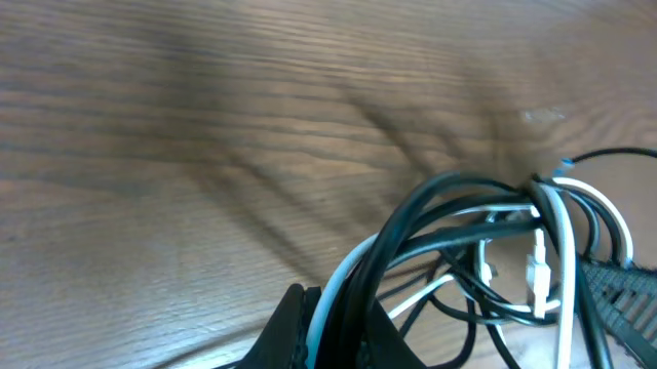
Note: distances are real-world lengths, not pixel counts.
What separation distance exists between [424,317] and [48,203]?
261 mm

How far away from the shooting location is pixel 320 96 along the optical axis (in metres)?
0.259

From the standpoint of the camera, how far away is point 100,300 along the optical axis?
0.177m

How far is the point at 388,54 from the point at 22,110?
25.9cm

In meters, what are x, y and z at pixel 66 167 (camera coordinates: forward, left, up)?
(0.180, 0.145, 0.009)

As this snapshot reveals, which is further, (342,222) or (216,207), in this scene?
(342,222)

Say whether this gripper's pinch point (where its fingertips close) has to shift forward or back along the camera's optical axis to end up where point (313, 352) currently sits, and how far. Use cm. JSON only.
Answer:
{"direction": "back", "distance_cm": 2.3}

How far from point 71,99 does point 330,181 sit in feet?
0.542

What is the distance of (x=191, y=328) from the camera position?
0.636 feet

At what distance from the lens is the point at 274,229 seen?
0.739 feet

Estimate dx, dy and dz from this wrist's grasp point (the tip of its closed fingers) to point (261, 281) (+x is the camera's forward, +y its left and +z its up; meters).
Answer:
(0.120, 0.044, -0.029)

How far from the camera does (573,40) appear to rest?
17.73 inches

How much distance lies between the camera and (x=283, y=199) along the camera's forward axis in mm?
232

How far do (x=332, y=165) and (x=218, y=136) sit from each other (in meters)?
0.084

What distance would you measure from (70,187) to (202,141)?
7.4 centimetres

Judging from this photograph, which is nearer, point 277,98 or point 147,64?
point 147,64

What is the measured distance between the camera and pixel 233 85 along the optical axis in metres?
0.229

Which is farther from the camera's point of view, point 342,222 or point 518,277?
point 518,277

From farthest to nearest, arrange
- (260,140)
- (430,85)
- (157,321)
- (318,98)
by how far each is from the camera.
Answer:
(430,85), (318,98), (260,140), (157,321)

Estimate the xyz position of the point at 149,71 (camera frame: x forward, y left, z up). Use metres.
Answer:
(0.206, 0.114, 0.071)

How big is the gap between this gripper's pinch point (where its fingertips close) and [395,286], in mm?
178

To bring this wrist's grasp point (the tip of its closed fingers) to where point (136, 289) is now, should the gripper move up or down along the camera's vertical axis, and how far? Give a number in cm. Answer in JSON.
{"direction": "down", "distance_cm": 2.5}

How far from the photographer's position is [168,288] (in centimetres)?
19.2

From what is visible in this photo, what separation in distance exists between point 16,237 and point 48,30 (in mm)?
116

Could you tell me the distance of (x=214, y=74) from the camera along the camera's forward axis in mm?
224

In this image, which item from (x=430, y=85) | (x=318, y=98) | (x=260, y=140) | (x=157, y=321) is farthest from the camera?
(x=430, y=85)

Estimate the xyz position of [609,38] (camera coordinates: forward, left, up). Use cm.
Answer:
(50.0, -42.1, 22.2)
